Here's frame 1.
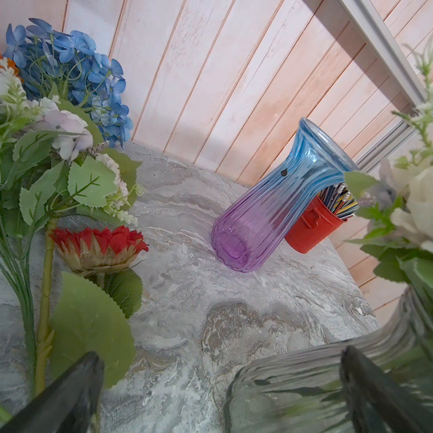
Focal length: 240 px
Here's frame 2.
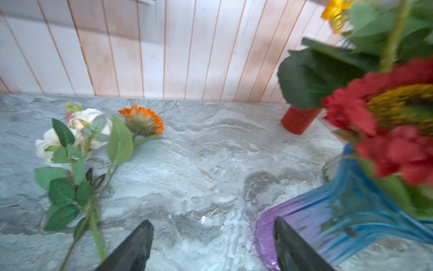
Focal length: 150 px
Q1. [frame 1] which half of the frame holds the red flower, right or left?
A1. left

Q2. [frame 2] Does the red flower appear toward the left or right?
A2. right

